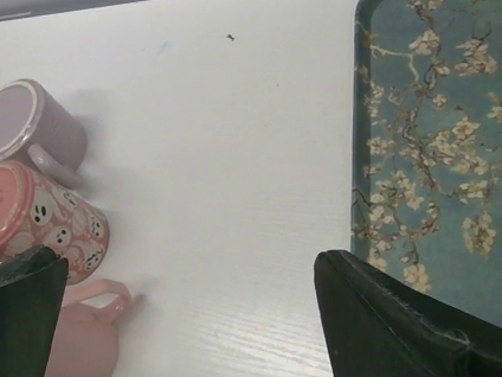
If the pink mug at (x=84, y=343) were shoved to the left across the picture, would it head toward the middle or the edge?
The edge.
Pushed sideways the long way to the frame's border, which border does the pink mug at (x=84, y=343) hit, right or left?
Right.
